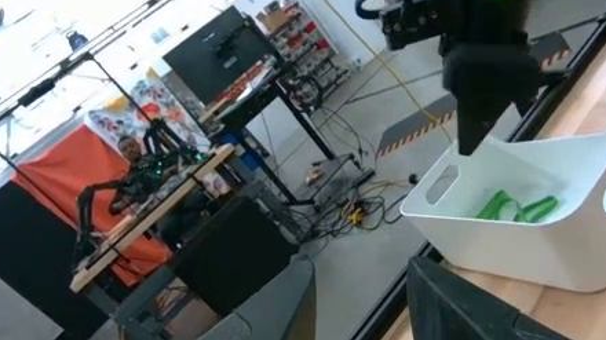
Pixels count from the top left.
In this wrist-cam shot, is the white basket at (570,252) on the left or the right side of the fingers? right
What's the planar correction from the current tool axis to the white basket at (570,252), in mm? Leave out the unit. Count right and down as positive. (166, 89)
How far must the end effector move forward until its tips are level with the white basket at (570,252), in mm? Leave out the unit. 187
